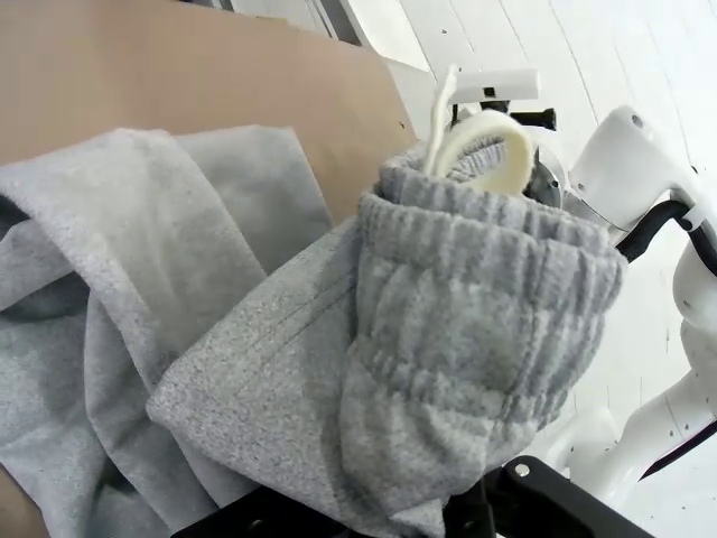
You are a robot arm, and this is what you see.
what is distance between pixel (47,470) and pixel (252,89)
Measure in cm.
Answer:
28.9 cm.
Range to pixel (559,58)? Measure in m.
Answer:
1.307 m.
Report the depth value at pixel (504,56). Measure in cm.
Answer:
136.8 cm.
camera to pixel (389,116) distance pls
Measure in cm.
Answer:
58.2 cm.
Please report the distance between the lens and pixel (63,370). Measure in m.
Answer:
0.129 m.
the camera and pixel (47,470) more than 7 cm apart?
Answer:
Yep.
